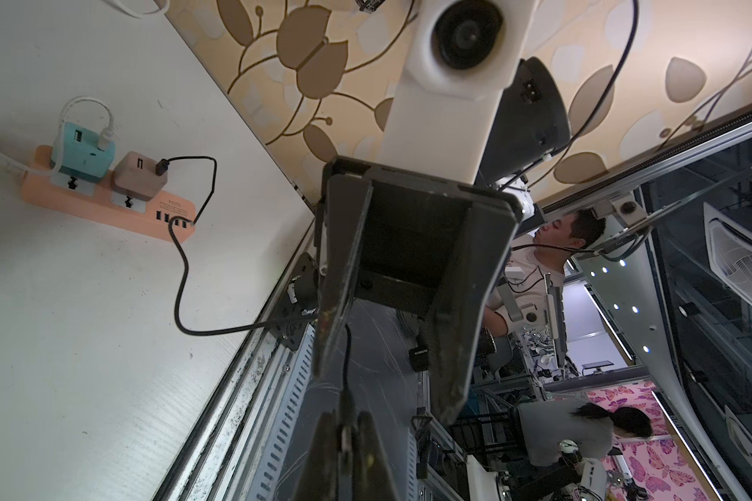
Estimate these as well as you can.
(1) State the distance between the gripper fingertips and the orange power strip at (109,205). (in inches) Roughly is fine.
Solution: The distance separating the orange power strip at (109,205) from the fingertips is 14 in.
